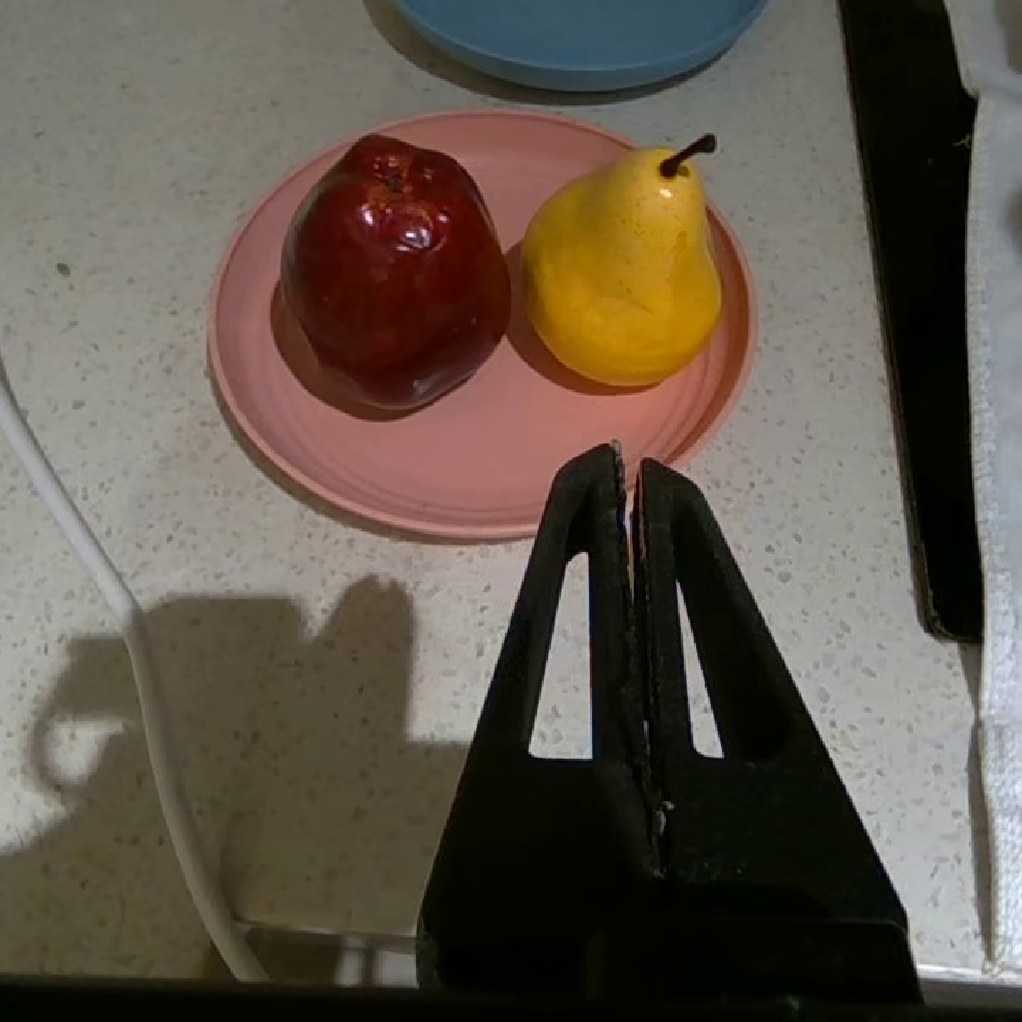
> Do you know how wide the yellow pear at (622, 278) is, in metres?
about 0.063 metres
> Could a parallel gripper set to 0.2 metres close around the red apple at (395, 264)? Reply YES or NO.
YES
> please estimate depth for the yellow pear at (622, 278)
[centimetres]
about 29.3 centimetres
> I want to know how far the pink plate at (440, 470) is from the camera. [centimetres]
about 32.3 centimetres
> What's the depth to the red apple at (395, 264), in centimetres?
about 27.2 centimetres
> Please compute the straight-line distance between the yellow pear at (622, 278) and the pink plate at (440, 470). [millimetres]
about 89 millimetres
